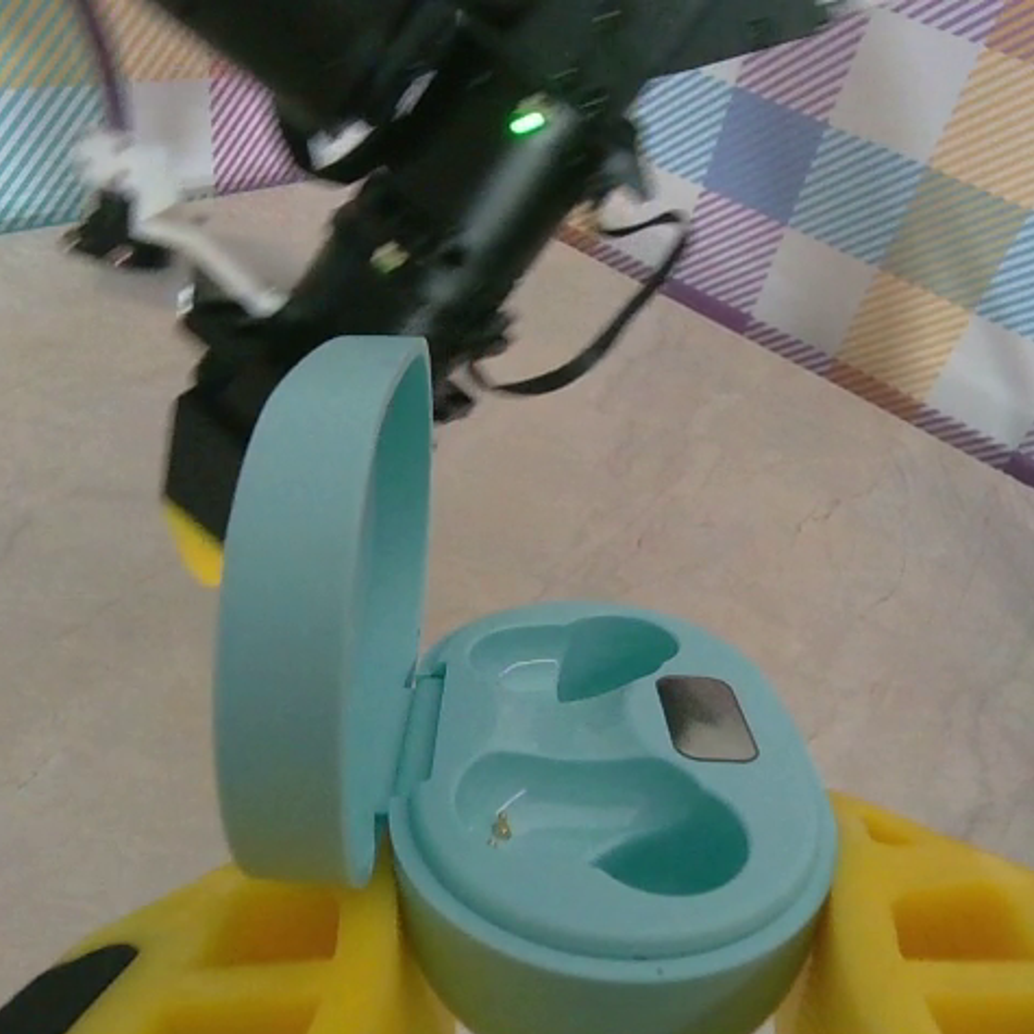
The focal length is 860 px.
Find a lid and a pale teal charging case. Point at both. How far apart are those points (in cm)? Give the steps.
Lid: at (327, 523), depth ~ 5.9 cm
Pale teal charging case: at (588, 782), depth ~ 7.5 cm
Gap across the image ~ 2.9 cm
Depth gap = 7.5 - 5.9 = 1.6 cm
Total distance = sqrt(gap across the image**2 + depth gap**2) = sqrt(2.9**2 + 1.6**2) = 3.3 cm
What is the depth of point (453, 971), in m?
0.06
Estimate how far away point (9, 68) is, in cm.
52.8
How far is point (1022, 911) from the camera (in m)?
0.06
